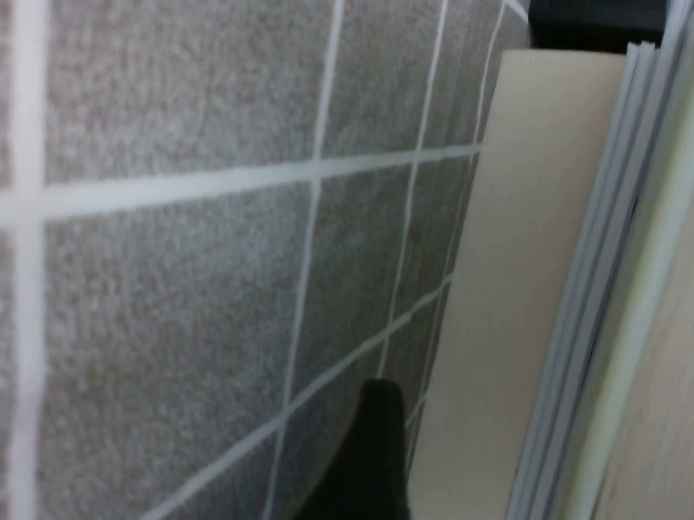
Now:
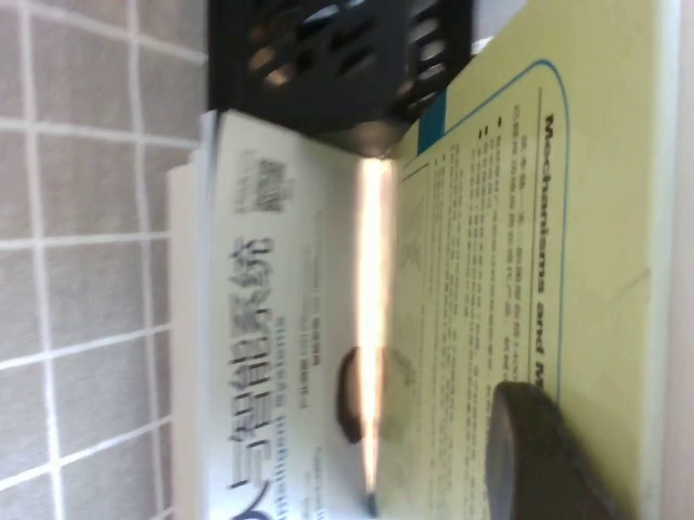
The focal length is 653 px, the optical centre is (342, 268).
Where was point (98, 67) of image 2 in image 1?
out of view
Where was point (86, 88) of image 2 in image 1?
out of view
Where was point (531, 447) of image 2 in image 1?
on the gripper
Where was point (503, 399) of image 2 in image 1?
on the gripper
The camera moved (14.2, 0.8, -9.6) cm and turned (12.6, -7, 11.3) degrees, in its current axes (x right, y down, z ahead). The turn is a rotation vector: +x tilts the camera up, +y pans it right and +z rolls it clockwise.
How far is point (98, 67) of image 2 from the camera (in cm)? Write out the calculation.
Same point in image 1: out of view, so can't triangulate
Depth by eye ≈ 26.0 cm
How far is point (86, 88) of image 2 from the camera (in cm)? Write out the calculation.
Same point in image 1: out of view, so can't triangulate
Depth by eye ≈ 25.6 cm
